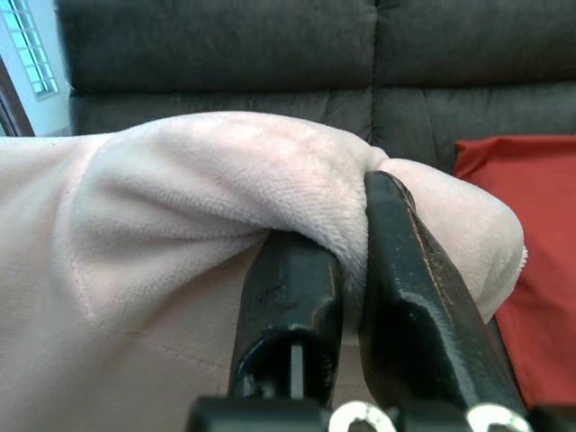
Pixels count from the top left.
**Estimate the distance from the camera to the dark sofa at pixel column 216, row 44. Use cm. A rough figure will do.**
~72 cm

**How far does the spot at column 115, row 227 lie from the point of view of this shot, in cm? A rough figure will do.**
~8 cm

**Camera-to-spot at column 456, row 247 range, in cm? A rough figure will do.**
~8 cm

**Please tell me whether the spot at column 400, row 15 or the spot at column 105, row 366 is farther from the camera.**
the spot at column 400, row 15

